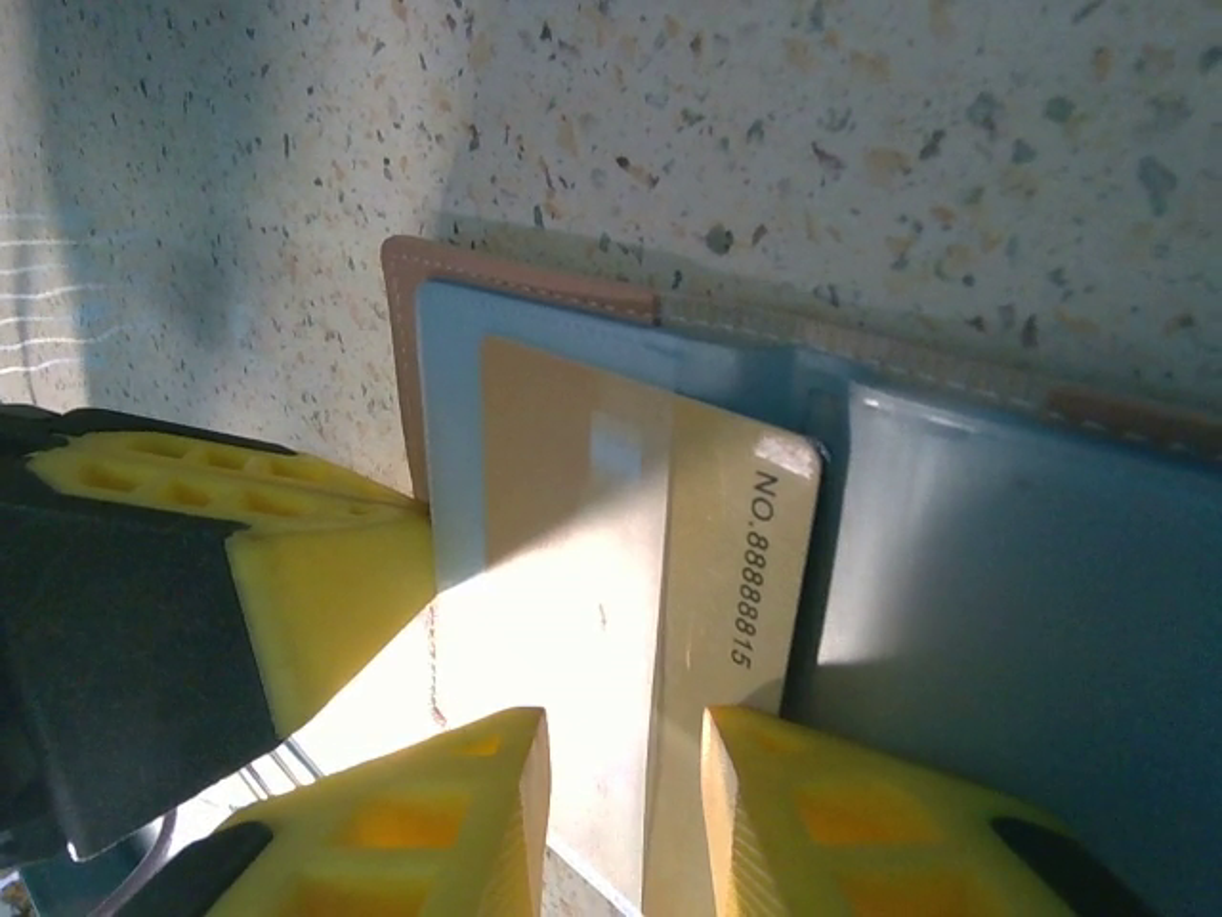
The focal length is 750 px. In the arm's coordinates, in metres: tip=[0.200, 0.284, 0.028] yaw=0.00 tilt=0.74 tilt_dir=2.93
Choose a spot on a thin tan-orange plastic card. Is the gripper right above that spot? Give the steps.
Thin tan-orange plastic card: pixel (669, 554)
Going straight down, the gripper lands at: (674, 706)
Offset right in the picture ≈ -0.001 m
Offset up in the picture ≈ 0.022 m
Picture right, in the arm's axes = (cos(yaw), sin(yaw)) = (cos(0.00), sin(0.00)) = (1.000, 0.000)
Picture up, in the arm's axes = (-sin(yaw), cos(yaw)) = (0.000, 1.000)
Move = offset right * picture right + offset up * picture up = -0.001 * (1.000, 0.000) + 0.022 * (0.000, 1.000) = (-0.001, 0.022) m
New position = tip + move = (0.200, 0.284) + (-0.001, 0.022) = (0.199, 0.306) m
Distance to move = sqrt((-0.001)^2 + 0.022^2) = 0.022 m
Lined up (within 0.02 m)? 0.022 >= 0.02, so no
